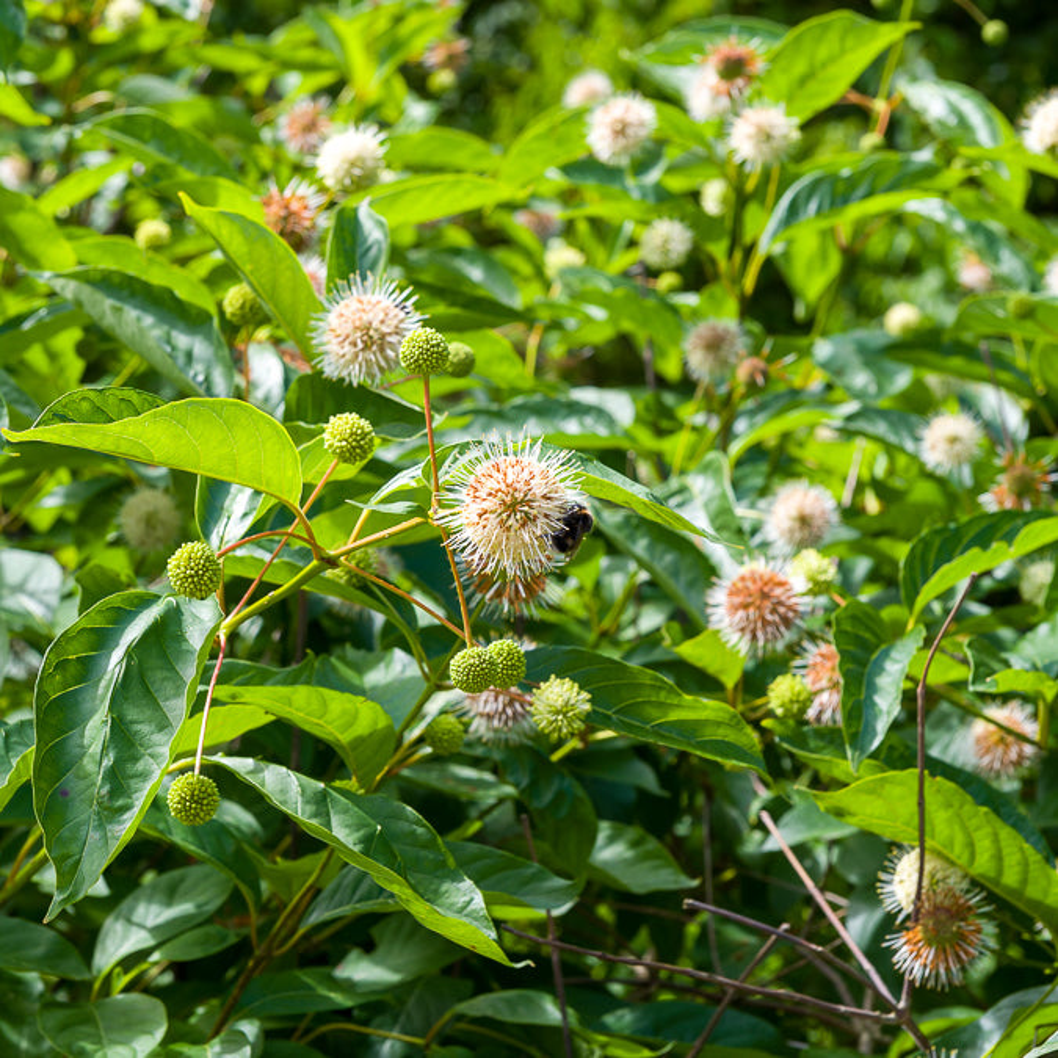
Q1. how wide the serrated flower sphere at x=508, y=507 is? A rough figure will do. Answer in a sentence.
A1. The width of the serrated flower sphere at x=508, y=507 is 3 centimetres.

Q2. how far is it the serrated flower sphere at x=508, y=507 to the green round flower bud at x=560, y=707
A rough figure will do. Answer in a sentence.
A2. The Euclidean distance from the serrated flower sphere at x=508, y=507 to the green round flower bud at x=560, y=707 measures 6 centimetres.

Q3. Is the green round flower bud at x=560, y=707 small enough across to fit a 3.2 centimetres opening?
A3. Yes.

